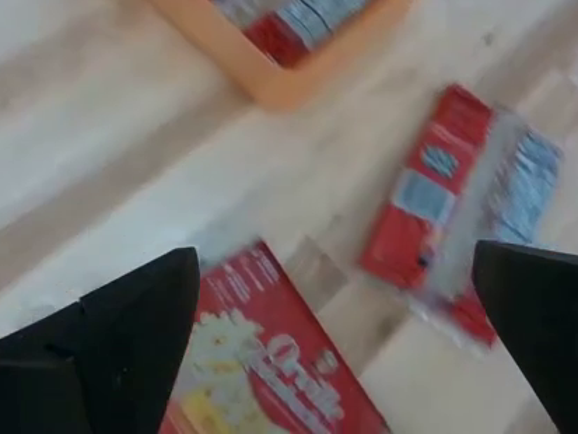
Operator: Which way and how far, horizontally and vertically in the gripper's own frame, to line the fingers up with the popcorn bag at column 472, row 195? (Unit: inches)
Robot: 4.7 inches right / 2.5 inches down
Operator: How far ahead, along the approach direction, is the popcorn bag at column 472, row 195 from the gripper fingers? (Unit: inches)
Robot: approx. 8.4 inches
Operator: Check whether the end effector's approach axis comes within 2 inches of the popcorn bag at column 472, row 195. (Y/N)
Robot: N
